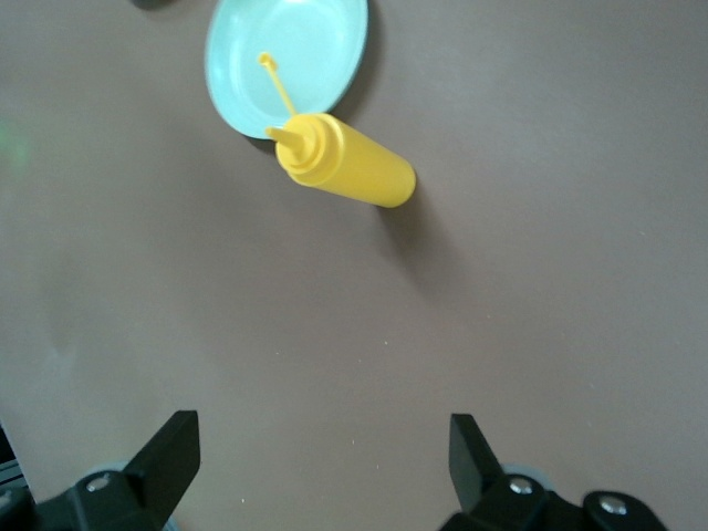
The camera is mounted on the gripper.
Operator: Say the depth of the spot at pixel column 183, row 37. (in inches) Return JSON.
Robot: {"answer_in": 20.8}
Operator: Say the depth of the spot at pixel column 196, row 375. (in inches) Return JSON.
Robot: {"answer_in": 20.3}
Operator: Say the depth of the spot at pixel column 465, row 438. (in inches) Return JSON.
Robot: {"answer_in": 5.0}
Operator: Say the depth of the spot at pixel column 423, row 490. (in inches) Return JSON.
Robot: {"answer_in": 15.0}
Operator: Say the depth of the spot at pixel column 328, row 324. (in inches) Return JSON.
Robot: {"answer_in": 16.9}
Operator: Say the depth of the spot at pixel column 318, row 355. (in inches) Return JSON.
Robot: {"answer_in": 17.1}
